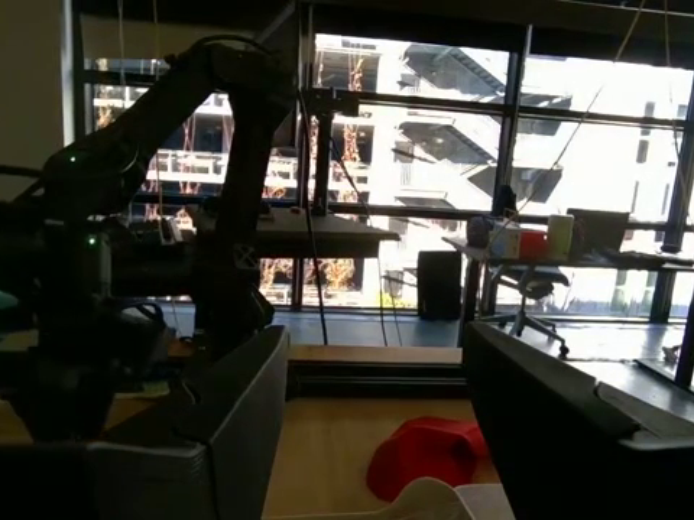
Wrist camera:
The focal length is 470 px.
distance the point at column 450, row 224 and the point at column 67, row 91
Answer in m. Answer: 2.80 m
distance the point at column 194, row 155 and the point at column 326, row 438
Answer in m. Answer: 3.16 m
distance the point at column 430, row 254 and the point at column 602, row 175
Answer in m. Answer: 1.48 m
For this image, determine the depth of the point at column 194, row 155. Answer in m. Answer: 3.32 m
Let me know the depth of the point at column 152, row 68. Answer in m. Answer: 3.09 m
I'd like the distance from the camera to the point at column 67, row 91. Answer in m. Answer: 3.01 m
